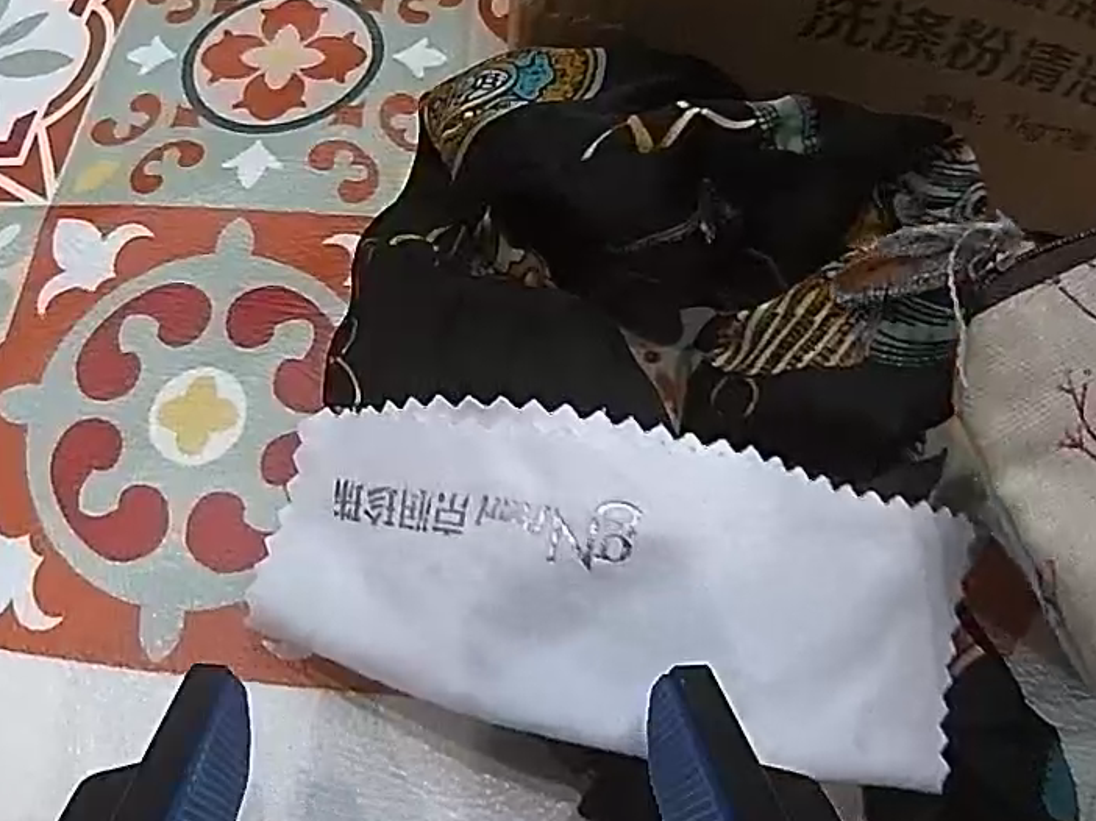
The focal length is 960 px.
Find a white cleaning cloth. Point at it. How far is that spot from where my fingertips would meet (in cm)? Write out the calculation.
Where the fingertips would meet: at (446, 697), depth ≈ 13.1 cm
White cleaning cloth: at (506, 564), depth ≈ 14.2 cm
Ahead = object depth - fingertip depth = 14.2 - 13.1 = 1.1 cm
Right of the fingertips ≈ 0.9 cm
Down from the fingertips ≈ -1.7 cm
Straight-line distance = √(ahead² + right² + down²) = √(1.1² + 0.9² + (-1.7)²) = 2.2 cm
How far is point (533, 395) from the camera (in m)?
0.151
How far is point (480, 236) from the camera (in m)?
0.163
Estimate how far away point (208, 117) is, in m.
0.215
